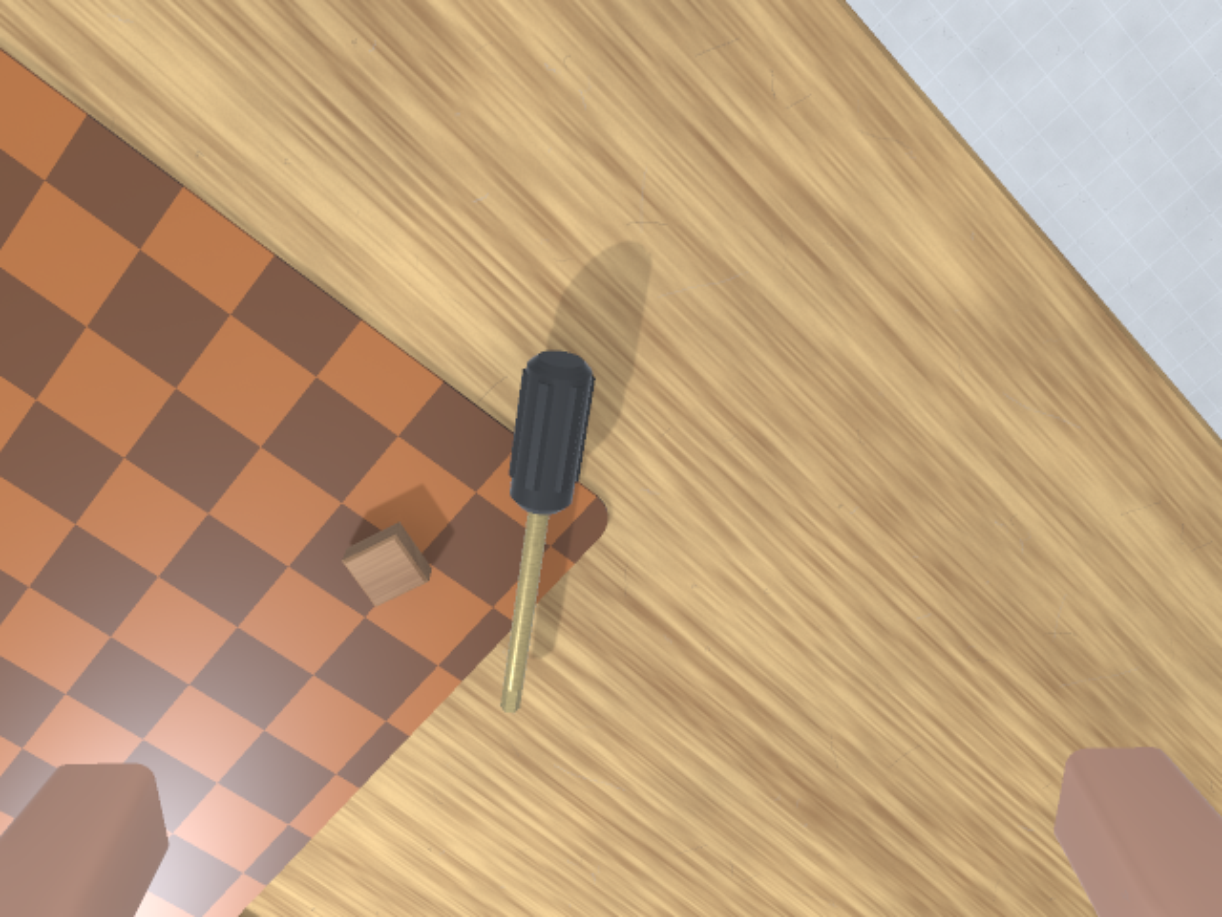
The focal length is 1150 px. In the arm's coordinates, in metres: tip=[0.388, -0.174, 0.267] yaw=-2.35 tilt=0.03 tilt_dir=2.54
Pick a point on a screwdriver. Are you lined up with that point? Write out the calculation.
Screwdriver: at (543, 480)
Spot straight below the gripper: (599, 213)
Offset right in the picture ≈ -0.020 m
Offset up in the picture ≈ -0.078 m
Picture right, in the arm's axes = (cos(yaw), sin(yaw)) = (cos(-2.35), sin(-2.35)) = (-0.703, -0.711)
Picture up, in the arm's axes = (-sin(yaw), cos(yaw)) = (0.711, -0.703)
Move = offset right × picture right + offset up × picture up = -0.020 × (-0.703, -0.711) + (-0.078) × (0.711, -0.703) = (-0.041, 0.069) m
New position = tip + move = (0.388, -0.174) + (-0.041, 0.069) = (0.347, -0.105) m
Distance to move = √((-0.041)² + 0.069²) = 0.080 m
Lined up (within 0.02 m)? 0.080 ≥ 0.02, so no
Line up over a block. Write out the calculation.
Block: at (386, 564)
Spot straight below the gripper: (599, 213)
Offset right in the picture ≈ -0.074 m
Offset up in the picture ≈ -0.113 m
Picture right, in the arm's axes = (cos(yaw), sin(yaw)) = (cos(-2.35), sin(-2.35)) = (-0.703, -0.711)
Picture up, in the arm's axes = (-sin(yaw), cos(yaw)) = (0.711, -0.703)
Move = offset right × picture right + offset up × picture up = -0.074 × (-0.703, -0.711) + (-0.113) × (0.711, -0.703) = (-0.028, 0.132) m
New position = tip + move = (0.388, -0.174) + (-0.028, 0.132) = (0.360, -0.042) m
Distance to move = √((-0.028)² + 0.132²) = 0.135 m
Lined up to begin with (within 0.02 m)? 0.135 ≥ 0.02, so no
